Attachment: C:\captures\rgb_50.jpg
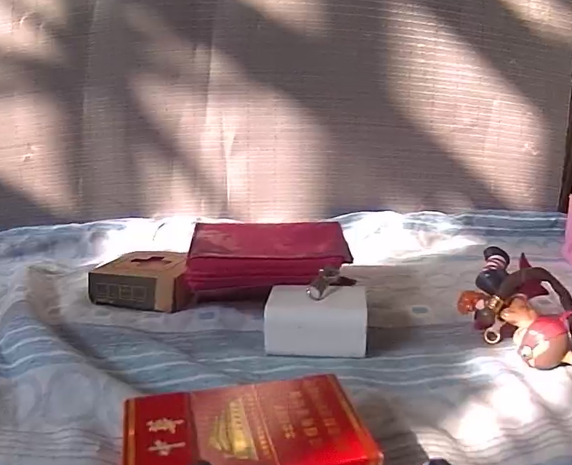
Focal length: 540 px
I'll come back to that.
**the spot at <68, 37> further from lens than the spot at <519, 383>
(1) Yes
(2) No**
(1)

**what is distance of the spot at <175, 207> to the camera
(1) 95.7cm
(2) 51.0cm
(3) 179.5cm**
(2)

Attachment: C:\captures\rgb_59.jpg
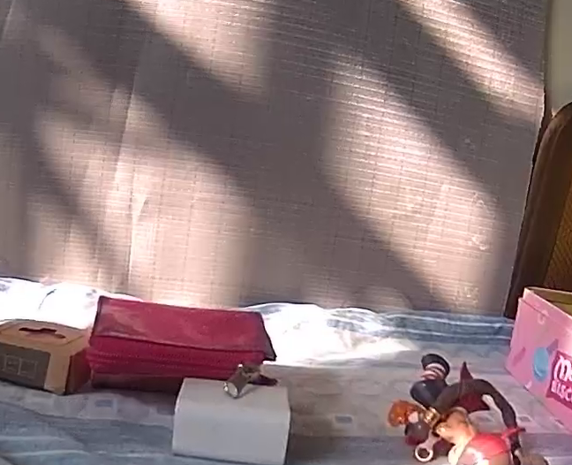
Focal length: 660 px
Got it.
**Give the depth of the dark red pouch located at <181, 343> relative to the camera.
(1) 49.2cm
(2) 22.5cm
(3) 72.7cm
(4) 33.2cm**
(4)

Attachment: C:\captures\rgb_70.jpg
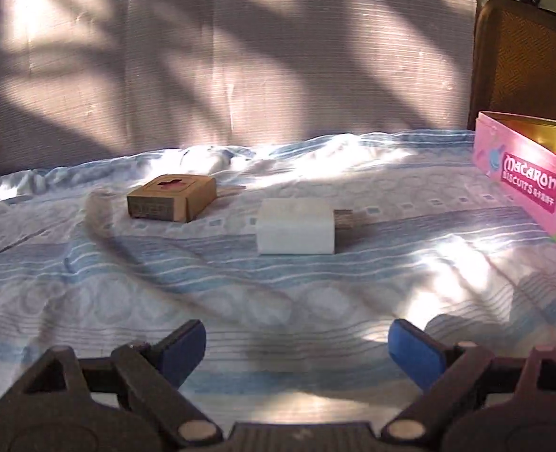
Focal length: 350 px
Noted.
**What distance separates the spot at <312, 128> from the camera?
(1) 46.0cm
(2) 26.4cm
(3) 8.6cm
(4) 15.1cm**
(1)

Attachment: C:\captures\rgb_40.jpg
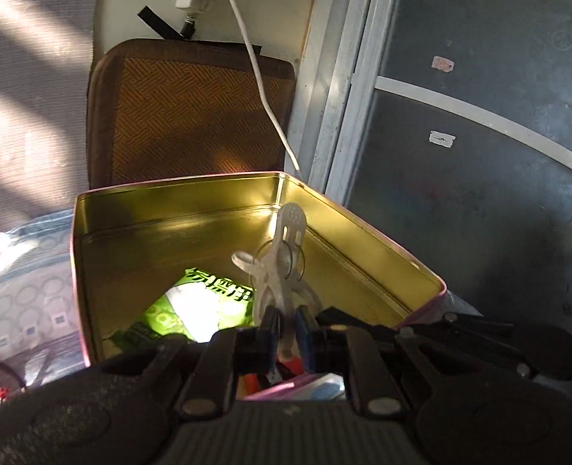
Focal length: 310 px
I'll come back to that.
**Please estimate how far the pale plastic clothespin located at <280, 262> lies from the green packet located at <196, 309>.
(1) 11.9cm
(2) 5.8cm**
(1)

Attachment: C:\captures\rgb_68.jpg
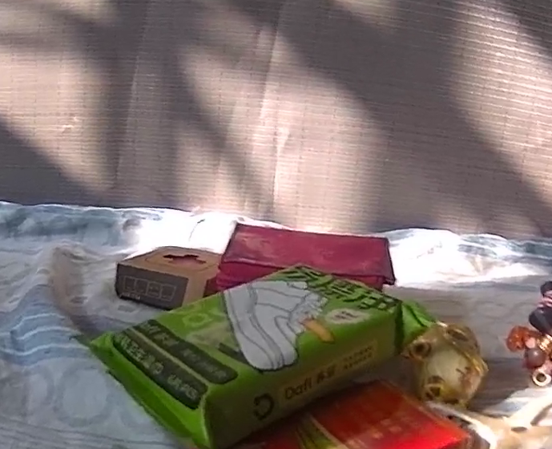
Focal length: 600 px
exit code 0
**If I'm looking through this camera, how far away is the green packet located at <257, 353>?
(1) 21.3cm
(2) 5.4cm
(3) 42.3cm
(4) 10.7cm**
(1)

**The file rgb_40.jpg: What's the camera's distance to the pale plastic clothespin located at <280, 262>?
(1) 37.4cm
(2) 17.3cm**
(2)

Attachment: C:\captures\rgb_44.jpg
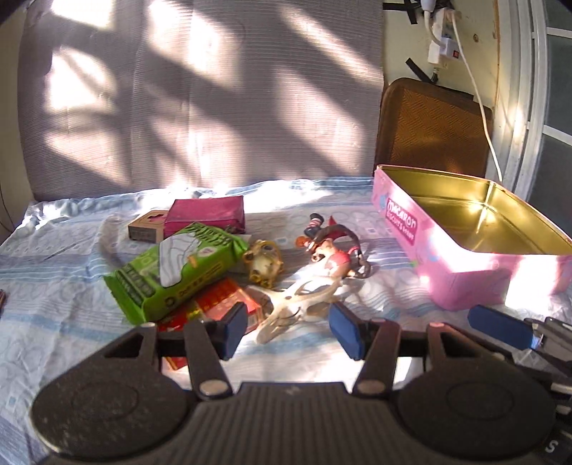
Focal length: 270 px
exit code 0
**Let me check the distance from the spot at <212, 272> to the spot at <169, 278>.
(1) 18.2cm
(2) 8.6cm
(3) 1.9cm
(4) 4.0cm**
(4)

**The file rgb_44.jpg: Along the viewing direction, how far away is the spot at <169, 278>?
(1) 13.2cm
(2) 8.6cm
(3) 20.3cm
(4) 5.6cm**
(3)

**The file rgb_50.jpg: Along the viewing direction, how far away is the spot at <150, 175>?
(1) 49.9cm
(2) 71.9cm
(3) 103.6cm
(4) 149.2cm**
(1)

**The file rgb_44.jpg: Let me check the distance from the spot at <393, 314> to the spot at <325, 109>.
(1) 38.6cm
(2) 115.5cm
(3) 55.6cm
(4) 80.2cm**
(1)

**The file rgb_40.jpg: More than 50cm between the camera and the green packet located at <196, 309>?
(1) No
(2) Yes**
(1)

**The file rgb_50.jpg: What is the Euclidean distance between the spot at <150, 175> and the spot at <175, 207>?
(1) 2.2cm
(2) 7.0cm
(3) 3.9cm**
(3)

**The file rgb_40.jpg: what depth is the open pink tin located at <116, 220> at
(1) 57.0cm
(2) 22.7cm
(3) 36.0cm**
(3)

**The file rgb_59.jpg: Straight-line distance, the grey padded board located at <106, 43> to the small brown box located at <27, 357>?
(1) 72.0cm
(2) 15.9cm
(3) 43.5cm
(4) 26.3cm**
(4)

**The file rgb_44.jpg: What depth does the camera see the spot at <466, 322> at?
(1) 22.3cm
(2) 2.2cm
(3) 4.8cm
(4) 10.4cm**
(1)

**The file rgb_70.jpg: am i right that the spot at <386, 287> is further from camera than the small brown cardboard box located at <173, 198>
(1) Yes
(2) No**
(2)

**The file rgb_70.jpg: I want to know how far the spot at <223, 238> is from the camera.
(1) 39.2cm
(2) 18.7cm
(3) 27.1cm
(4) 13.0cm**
(3)

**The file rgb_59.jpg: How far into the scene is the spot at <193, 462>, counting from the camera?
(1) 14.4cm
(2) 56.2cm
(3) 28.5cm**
(3)

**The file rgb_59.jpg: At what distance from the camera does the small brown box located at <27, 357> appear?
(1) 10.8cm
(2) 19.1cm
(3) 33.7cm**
(3)

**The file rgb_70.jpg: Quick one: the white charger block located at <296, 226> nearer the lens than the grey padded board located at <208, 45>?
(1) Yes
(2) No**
(1)

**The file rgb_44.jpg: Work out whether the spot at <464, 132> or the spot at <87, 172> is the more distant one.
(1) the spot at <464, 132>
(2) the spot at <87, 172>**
(1)

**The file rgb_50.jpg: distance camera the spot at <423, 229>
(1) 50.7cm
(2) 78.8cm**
(1)

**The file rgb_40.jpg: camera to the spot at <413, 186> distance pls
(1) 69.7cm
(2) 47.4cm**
(2)

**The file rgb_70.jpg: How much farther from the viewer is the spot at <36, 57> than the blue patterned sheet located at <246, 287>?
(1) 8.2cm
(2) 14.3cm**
(2)

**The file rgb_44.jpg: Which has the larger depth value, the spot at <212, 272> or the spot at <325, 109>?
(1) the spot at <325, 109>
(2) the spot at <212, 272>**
(1)

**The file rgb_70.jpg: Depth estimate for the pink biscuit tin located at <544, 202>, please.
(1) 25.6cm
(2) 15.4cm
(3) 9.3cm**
(1)

